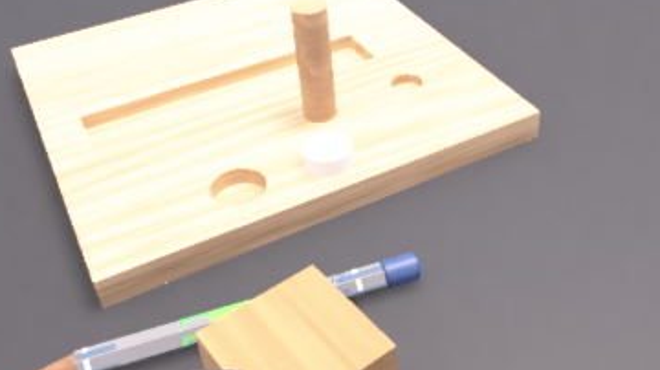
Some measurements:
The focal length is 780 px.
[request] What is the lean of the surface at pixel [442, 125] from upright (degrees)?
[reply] 90
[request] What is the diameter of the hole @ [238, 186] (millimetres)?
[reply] 21
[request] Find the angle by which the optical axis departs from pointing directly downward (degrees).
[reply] 50
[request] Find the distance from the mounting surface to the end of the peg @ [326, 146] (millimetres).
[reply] 8
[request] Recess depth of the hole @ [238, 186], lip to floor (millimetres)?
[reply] 7
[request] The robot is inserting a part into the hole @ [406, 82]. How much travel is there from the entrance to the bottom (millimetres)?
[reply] 5
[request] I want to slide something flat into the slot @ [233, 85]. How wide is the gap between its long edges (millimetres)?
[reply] 25
